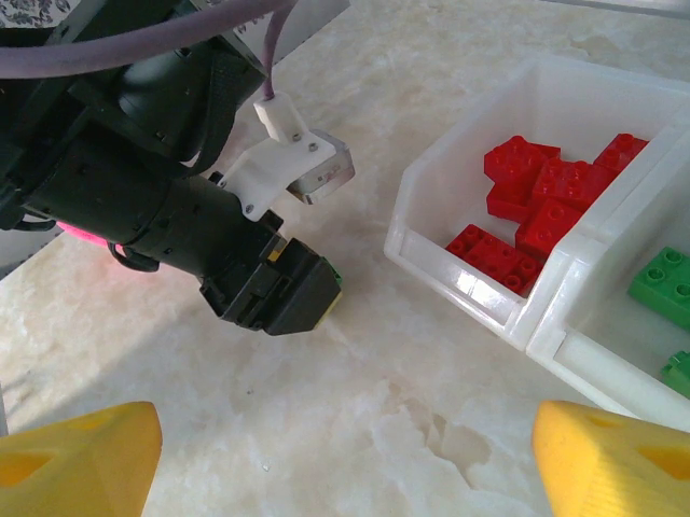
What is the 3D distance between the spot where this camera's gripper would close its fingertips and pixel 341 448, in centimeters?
20.3

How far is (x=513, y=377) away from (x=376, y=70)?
396 mm

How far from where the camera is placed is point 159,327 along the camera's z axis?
1.283 ft

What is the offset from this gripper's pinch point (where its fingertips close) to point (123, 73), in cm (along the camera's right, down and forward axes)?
(-9.1, -11.3, 7.8)

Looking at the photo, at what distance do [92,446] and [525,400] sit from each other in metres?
0.246

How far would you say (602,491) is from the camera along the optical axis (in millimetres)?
72

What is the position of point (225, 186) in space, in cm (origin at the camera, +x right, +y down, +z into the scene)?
(-7.6, -4.8, 26.8)

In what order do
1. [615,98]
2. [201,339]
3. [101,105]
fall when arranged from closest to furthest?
[101,105] → [615,98] → [201,339]

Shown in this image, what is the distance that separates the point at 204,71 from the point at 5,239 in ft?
1.843

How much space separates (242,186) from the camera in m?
0.262

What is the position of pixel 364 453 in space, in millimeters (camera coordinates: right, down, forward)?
(13, 122, 270)

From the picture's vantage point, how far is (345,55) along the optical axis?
553 mm

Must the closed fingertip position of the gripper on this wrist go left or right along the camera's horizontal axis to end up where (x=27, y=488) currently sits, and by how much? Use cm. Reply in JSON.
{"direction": "left", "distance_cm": 4.5}

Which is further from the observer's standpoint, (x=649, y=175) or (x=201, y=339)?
(x=201, y=339)

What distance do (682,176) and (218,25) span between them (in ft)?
0.819

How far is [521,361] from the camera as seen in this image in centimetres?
27.0

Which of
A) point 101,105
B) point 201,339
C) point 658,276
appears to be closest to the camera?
point 101,105

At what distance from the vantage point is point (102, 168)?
19.0 centimetres

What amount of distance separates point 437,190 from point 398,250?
2.03 inches

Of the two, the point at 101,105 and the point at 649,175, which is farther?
the point at 649,175

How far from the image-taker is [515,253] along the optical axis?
0.287 metres

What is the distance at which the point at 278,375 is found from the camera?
322 mm

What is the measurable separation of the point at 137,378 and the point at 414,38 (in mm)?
488

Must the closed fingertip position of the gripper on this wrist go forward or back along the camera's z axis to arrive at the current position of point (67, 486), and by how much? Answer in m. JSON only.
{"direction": "back", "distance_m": 0.030}

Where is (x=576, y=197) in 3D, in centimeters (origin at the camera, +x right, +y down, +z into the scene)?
(14.8, -4.2, 27.0)

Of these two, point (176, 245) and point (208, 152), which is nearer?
point (208, 152)

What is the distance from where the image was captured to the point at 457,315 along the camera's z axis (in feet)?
0.990
